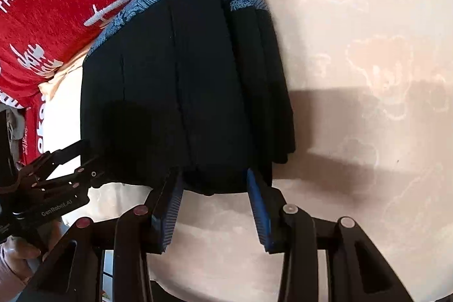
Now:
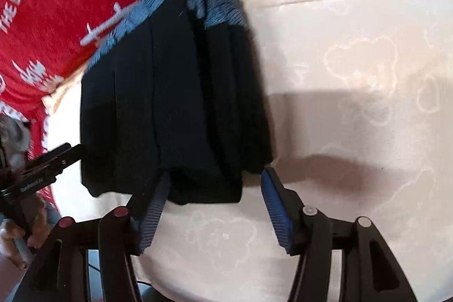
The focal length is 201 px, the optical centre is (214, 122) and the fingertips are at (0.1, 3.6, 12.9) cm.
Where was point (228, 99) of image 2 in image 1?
[258, 85]
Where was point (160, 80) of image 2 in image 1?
[183, 61]
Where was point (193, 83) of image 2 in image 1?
[223, 65]
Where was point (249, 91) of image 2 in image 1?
[277, 77]
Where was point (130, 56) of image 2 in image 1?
[142, 38]
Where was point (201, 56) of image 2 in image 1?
[229, 38]
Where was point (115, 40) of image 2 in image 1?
[123, 21]
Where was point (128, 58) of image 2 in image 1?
[139, 40]
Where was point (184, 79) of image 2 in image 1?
[212, 61]
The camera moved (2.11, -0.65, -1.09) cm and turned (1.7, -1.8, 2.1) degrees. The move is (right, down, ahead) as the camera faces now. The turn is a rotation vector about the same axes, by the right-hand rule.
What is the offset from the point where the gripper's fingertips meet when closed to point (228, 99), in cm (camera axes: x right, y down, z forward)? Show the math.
Match in image 1: (258, 85)
Lens distortion: small
With the camera's turn undone = (258, 85) rotated by (-1.7, 1.8, -2.1) degrees = (263, 89)
Shift in x = 263 - 228 = 35 px
Pixels from centre = 263 - 214 = 49 px
Depth = (focal length · move right - pixels from centre · move ahead) / shift = (201 · 2.11 - 49 · (-1.09)) / 35 = (424.11 - (-53.41)) / 35 = 477.52 / 35 = 13.6 cm
Right of the camera = (x - centre x) · depth / focal length = (228 - 214) · 13.6 / 201 = 0.9 cm
Down from the camera = (y - centre y) · depth / focal length = (99 - 122) · 13.6 / 201 = -1.6 cm
Offset = (right, down, depth) - fingertips = (0.9, -1.6, 13.6) - (0.1, 3.6, 12.9) = (0.8, -5.2, 0.7) cm
Between the fingers? no
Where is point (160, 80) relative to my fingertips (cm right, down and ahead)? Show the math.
Match in image 1: (183, 61)
Lens distortion: small
With the camera's turn undone = (183, 61) rotated by (-1.7, 1.8, -2.1) degrees = (188, 69)
Shift in x = 188 - 160 = 28 px
Pixels from centre = 188 - 214 = -26 px
Depth = (focal length · move right - pixels from centre · move ahead) / shift = (201 · 2.11 - (-26) · (-1.09)) / 28 = (424.11 - 28.34) / 28 = 395.77 / 28 = 14.1 cm
Right of the camera ≈ -3.9 cm
Down from the camera ≈ -3.1 cm
Offset = (right, down, depth) - fingertips = (-3.9, -3.1, 14.1) - (0.1, 3.6, 12.9) = (-4.0, -6.7, 1.2) cm
Between the fingers? no
